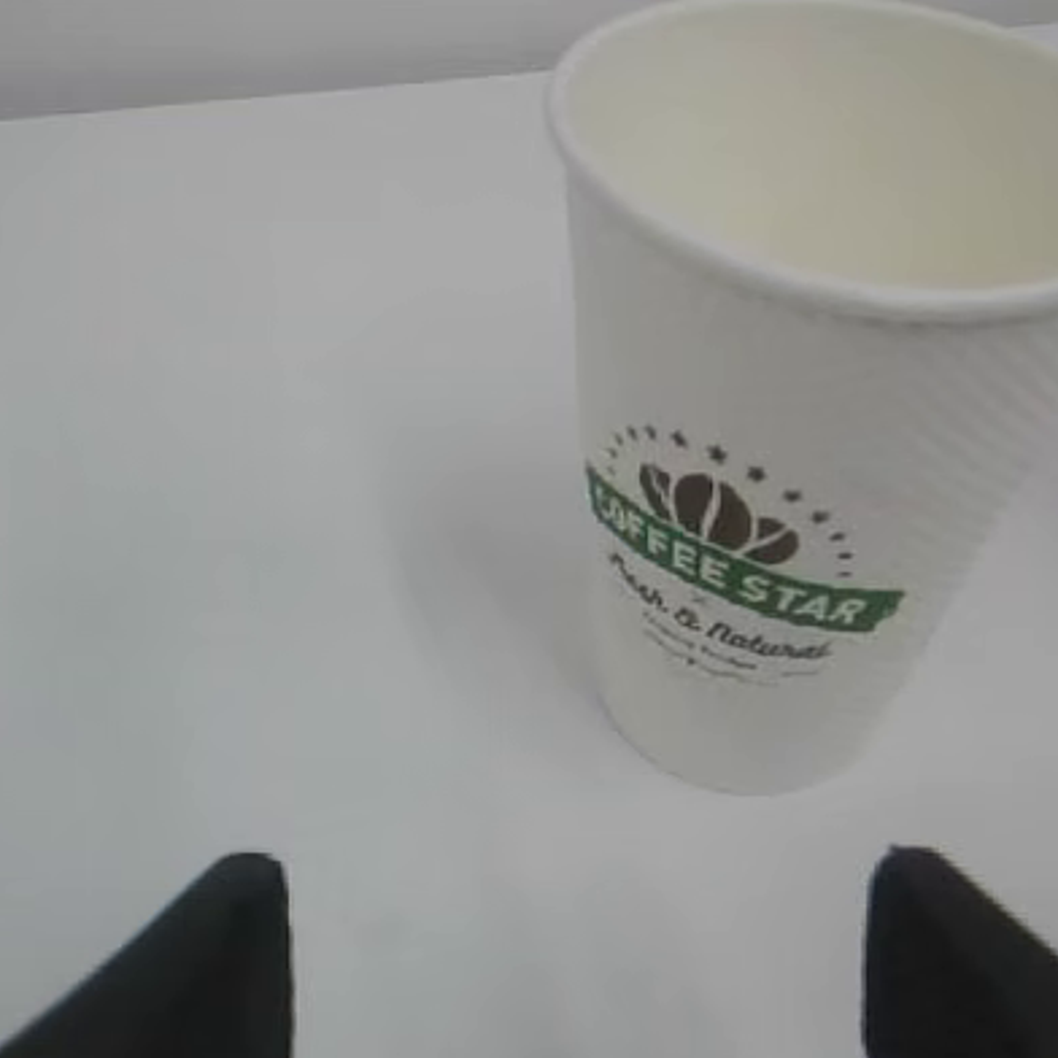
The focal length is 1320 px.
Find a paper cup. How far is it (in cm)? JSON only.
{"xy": [838, 406], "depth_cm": 16.9}
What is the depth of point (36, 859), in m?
0.23
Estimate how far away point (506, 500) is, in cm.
29.9
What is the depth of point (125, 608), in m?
0.27
